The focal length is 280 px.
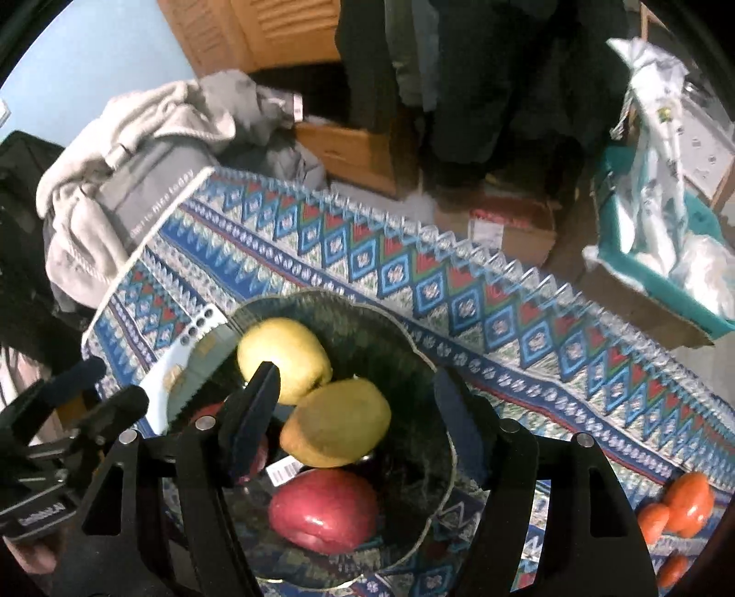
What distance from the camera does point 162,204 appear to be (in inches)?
15.53

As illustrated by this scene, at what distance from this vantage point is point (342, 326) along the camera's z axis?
0.249 metres

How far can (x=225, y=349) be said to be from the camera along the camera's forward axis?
0.266 meters

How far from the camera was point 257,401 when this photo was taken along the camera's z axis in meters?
0.088

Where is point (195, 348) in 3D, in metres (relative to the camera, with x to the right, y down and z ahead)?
(-0.168, 0.054, 0.263)

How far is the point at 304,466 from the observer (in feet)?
0.683

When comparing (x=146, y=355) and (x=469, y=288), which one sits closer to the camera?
(x=469, y=288)

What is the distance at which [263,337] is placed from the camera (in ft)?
0.690

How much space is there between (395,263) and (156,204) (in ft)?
1.390

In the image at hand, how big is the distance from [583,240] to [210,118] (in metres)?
0.705

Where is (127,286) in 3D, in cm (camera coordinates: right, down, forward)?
(-35.4, -1.7, 33.7)

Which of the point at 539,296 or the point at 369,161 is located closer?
the point at 539,296

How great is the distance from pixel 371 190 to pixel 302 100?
365mm

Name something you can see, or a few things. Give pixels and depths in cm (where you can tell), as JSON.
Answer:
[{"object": "white phone", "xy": [179, 363]}, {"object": "green-yellow mango", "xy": [336, 423], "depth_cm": 16.6}, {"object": "yellow apple", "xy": [283, 363]}, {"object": "dark glass bowl", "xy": [427, 368]}]

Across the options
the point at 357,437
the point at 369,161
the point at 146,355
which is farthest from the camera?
the point at 369,161

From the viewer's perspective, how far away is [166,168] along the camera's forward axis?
373 mm

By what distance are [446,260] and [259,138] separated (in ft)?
2.022

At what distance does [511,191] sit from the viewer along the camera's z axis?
57.9cm
